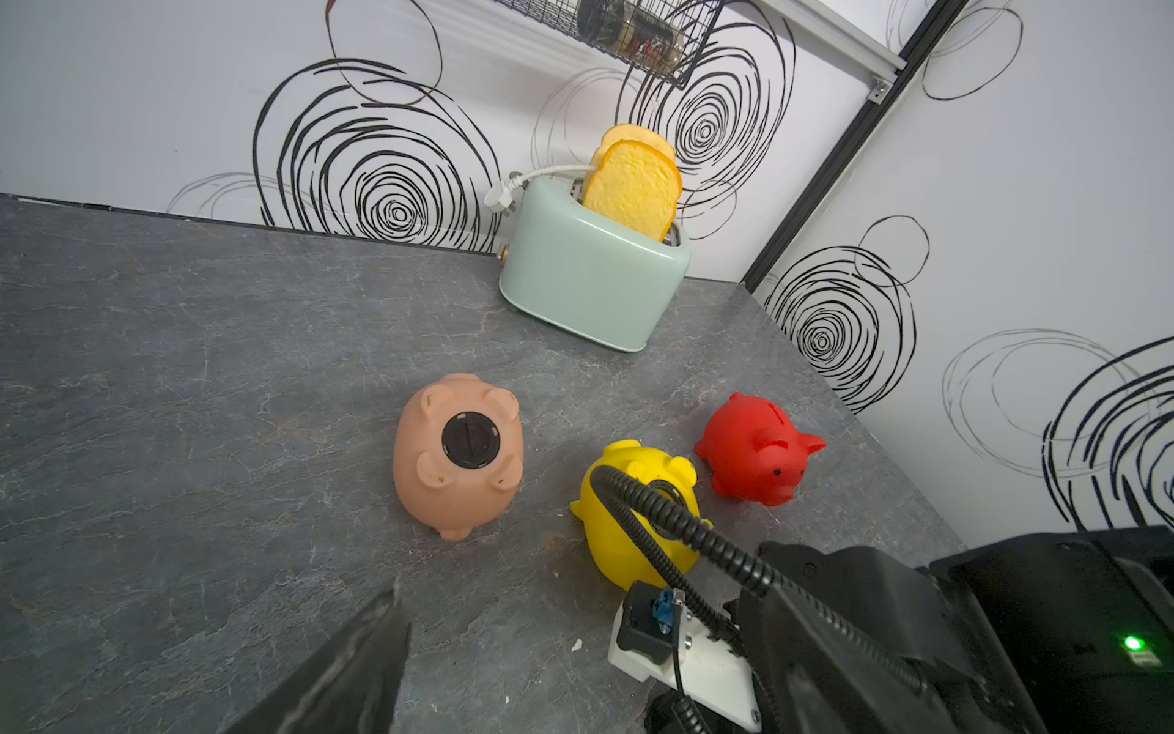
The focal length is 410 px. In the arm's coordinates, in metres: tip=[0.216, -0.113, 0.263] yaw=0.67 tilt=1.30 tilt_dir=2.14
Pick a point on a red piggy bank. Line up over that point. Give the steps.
Red piggy bank: at (756, 449)
Going straight down, the gripper lands: below the image
Gap right in the image ≈ 0.265 m
Gap up in the image ≈ 0.230 m
Image right, in the arm's axes = (cos(yaw), sin(yaw)) = (cos(0.67), sin(0.67)) = (0.784, 0.621)
Image up, in the arm's axes = (-sin(yaw), cos(yaw)) = (-0.621, 0.784)
Move = gap right · image right + gap up · image up = 0.265 · (0.784, 0.621) + 0.230 · (-0.621, 0.784) = (0.065, 0.345) m
Target = tip + move = (0.216, -0.113) + (0.065, 0.345) = (0.281, 0.232) m
Length of the move = √(0.065² + 0.345²) = 0.351 m
Lined up before the move (within 0.02 m)? 0.351 ≥ 0.02, so no
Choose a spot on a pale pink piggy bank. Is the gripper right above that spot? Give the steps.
Pale pink piggy bank: at (458, 434)
Going straight down, the gripper lands: below the image
Gap right in the image ≈ -0.037 m
Gap up in the image ≈ 0.159 m
Image right, in the arm's axes = (cos(yaw), sin(yaw)) = (cos(0.67), sin(0.67)) = (0.784, 0.621)
Image up, in the arm's axes = (-sin(yaw), cos(yaw)) = (-0.621, 0.784)
Move = gap right · image right + gap up · image up = -0.037 · (0.784, 0.621) + 0.159 · (-0.621, 0.784) = (-0.128, 0.102) m
Target = tip + move = (0.216, -0.113) + (-0.128, 0.102) = (0.088, -0.011) m
Length of the move = √((-0.128)² + 0.102²) = 0.164 m
Lined up (within 0.02 m)? 0.164 ≥ 0.02, so no
